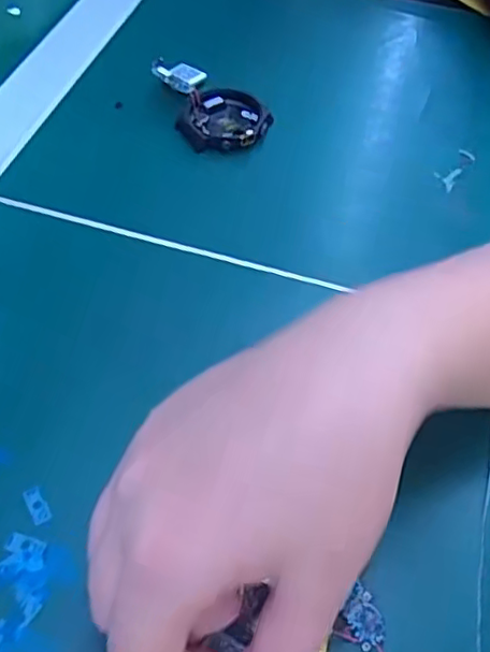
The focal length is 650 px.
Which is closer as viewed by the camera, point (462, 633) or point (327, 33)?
point (462, 633)

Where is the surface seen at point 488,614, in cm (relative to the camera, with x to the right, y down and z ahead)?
(9.1, 10.7, 24.7)

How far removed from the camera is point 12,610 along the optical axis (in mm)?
243

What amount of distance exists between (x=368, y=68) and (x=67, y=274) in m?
0.260

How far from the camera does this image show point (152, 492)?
7.33 inches

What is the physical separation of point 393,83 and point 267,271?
188 millimetres

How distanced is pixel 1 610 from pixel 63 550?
0.028m

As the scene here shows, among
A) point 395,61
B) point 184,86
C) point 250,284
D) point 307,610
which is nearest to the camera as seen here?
point 307,610

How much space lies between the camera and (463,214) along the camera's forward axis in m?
0.368

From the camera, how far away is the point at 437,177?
0.379 metres

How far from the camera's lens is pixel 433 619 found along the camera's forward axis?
24.3 cm

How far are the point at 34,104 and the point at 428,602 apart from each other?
363mm

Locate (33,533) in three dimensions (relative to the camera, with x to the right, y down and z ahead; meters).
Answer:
(-0.081, 0.080, 0.258)

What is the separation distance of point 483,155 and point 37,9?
1.250ft

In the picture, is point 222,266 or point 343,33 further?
point 343,33

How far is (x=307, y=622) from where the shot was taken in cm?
18.6

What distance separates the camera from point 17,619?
0.241 meters

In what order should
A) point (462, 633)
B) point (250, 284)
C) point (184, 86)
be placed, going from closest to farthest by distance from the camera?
point (462, 633) < point (250, 284) < point (184, 86)

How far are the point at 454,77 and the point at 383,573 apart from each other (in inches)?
13.25

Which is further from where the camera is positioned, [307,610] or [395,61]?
[395,61]

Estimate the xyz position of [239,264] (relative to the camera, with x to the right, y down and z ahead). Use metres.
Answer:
(-0.003, -0.032, 0.337)

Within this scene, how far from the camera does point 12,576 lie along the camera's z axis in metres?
0.249

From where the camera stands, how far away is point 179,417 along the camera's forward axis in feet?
0.664
